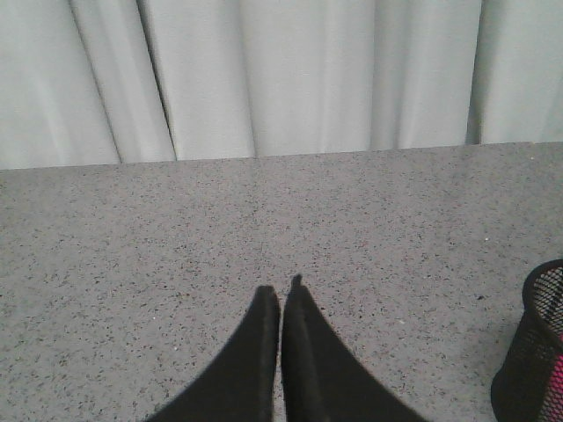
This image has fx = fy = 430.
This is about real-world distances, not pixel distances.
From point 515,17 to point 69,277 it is 0.56 metres.
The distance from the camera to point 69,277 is 0.40 metres.
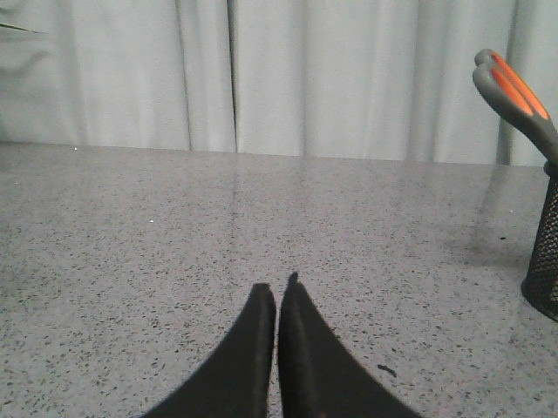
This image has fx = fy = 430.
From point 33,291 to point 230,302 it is 0.14 metres.
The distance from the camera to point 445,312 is 0.29 metres.
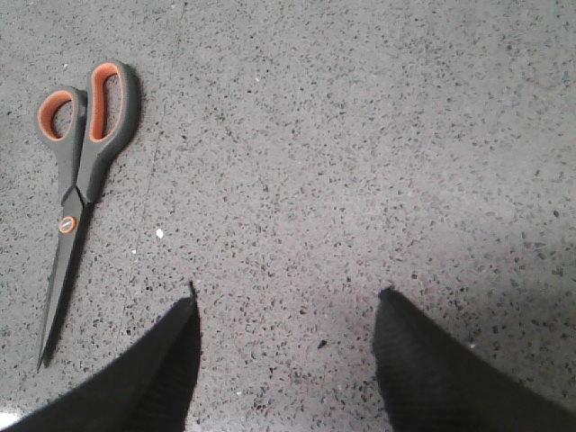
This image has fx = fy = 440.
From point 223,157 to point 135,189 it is 0.06 metres.
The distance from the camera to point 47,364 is 0.25 metres.
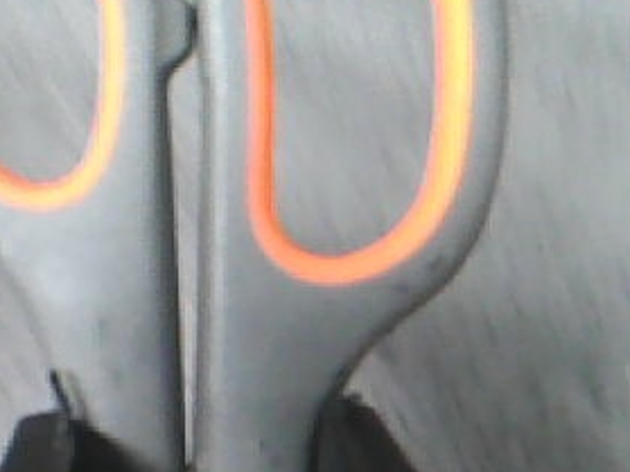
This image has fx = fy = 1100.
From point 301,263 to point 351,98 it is 0.14 metres.
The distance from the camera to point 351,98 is 0.24 metres.
